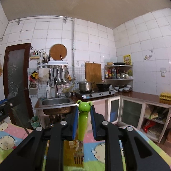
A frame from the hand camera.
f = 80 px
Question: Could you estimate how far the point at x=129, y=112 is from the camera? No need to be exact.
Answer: 132 centimetres

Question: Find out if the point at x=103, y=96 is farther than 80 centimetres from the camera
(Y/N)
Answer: Y

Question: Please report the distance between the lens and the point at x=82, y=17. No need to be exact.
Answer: 156 centimetres

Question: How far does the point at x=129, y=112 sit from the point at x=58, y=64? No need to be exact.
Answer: 166 centimetres

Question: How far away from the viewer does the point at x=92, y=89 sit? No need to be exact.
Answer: 164 centimetres

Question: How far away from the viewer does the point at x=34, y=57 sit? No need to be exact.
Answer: 126 centimetres

